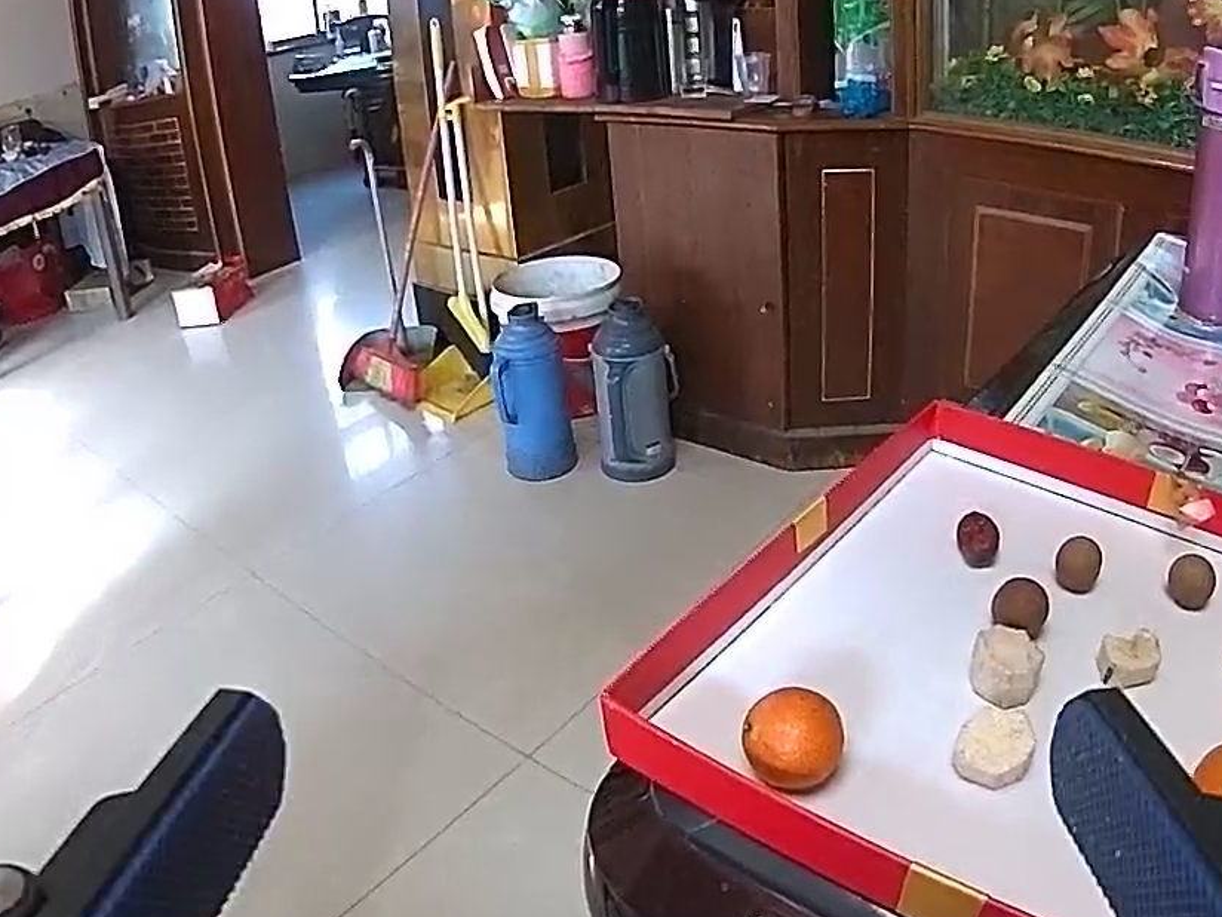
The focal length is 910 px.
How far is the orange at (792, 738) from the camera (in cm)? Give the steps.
Real span ~ 3.3 cm
Opposite edges: (742, 738), (843, 738)
Span in the image = 843 - 742 = 101 px
Distance from the camera = focal length * real span / span in the image = 910 * 3.3 / 101 = 29.7 cm
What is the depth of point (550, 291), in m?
2.030
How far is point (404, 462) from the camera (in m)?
2.030
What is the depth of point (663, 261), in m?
1.874
